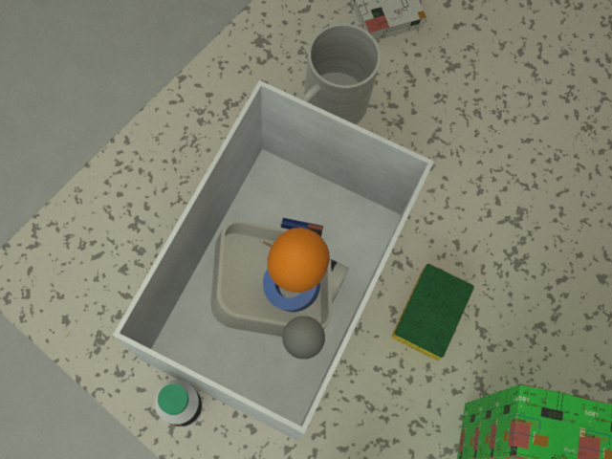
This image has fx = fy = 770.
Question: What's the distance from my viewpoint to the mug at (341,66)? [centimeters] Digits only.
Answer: 98.3

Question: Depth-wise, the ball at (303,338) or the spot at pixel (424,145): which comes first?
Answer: ball at (303,338)

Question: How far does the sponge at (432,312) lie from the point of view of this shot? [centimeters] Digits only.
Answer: 88.4

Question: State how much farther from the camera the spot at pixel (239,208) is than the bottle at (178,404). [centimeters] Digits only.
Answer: 16.7

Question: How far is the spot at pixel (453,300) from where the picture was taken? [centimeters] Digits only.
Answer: 89.0

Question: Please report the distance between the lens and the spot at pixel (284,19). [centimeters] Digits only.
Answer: 102.4

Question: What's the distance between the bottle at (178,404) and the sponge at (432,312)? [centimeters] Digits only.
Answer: 30.6

